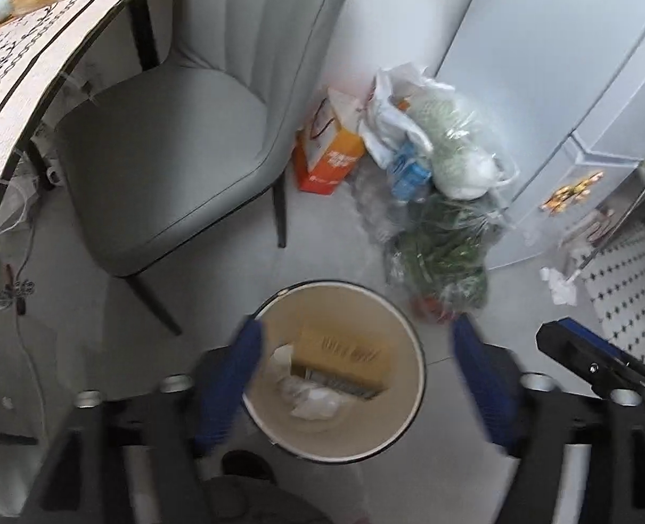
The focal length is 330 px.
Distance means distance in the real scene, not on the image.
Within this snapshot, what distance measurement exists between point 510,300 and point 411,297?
0.433 metres

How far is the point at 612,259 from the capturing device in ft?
3.915

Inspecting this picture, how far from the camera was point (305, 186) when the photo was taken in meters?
0.997

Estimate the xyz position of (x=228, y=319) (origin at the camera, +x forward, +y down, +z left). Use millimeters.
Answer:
(822, 152, 245)

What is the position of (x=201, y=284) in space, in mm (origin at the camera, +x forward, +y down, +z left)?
(846, 63, 328)

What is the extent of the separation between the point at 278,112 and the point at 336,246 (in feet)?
1.853

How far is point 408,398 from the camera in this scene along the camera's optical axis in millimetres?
414

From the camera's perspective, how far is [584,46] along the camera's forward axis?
1.232 feet

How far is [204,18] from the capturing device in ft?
1.656

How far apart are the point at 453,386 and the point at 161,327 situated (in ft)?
2.688

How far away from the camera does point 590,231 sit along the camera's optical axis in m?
1.049

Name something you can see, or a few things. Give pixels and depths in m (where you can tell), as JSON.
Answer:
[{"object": "brown cardboard box", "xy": [343, 357]}, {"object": "grey chair", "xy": [180, 128], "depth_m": 0.503}, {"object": "pale fridge", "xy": [590, 54], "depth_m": 0.370}, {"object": "round bin", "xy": [409, 405], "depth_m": 0.402}, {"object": "orange carton", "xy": [327, 155], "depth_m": 0.875}]

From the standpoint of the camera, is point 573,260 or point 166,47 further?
point 573,260

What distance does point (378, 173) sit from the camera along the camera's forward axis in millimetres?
871

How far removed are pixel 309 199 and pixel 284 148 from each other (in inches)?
20.75

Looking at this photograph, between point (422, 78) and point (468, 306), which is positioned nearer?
point (422, 78)

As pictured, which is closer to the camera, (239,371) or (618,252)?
(239,371)

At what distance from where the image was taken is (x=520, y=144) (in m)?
0.631
